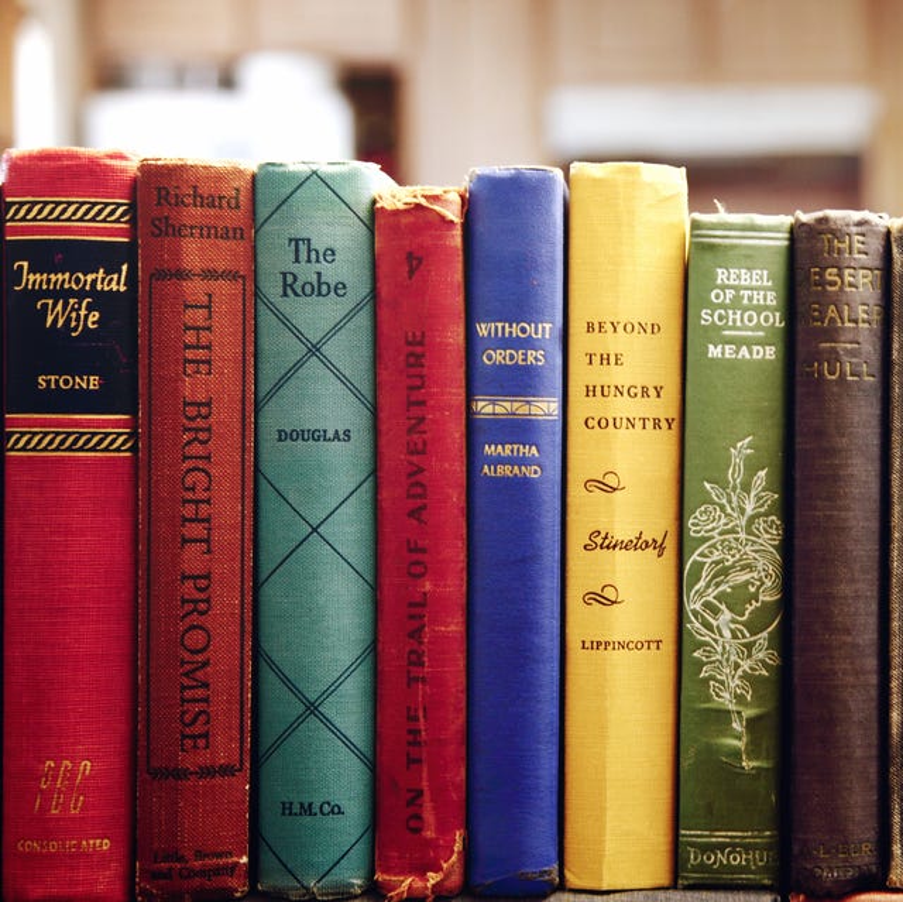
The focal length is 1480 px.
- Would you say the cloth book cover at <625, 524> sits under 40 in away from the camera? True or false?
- True.
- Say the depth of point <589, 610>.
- ~42.2 cm.
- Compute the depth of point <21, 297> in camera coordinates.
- ~41.4 cm.
